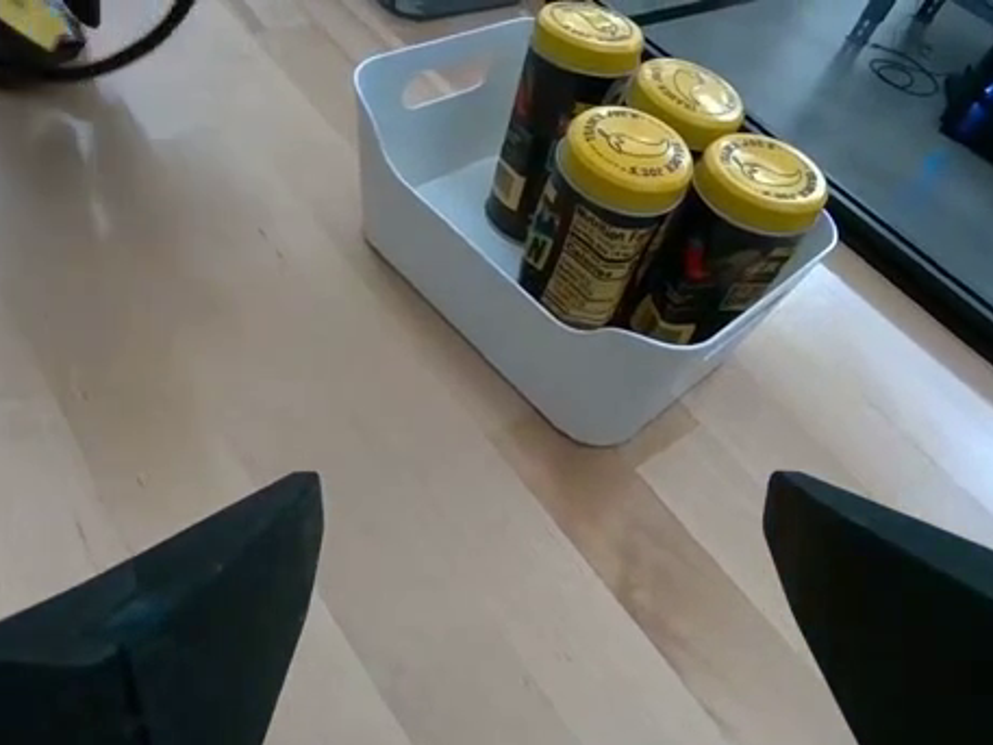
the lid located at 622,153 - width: 4.7 cm
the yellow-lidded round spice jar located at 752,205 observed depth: 25.4 cm
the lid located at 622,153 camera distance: 25.1 cm
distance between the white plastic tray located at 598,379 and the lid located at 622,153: 8.3 cm
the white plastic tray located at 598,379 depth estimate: 27.3 cm
